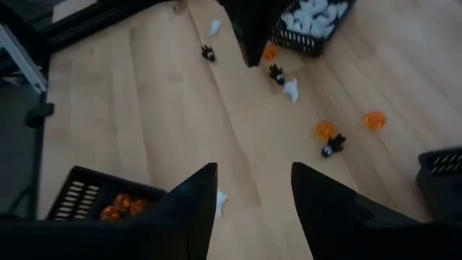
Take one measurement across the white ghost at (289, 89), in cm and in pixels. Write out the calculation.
Actual size: about 3.0 cm
Edges: (289, 81), (291, 101)
Apparent size = sqrt((291 - 289)^2 + (101 - 81)^2) = 20 px
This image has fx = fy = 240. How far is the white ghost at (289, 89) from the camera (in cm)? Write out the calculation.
Depth = focal length * actual size / apparent size = 240 * 3.0 / 20 = 36.0 cm
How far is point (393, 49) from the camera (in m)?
0.327
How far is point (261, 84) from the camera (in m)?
0.356
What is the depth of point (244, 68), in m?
0.376
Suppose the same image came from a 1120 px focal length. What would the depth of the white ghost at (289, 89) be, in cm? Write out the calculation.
Depth = focal length * actual size / apparent size = 1120 * 3.0 / 20 = 168.0 cm
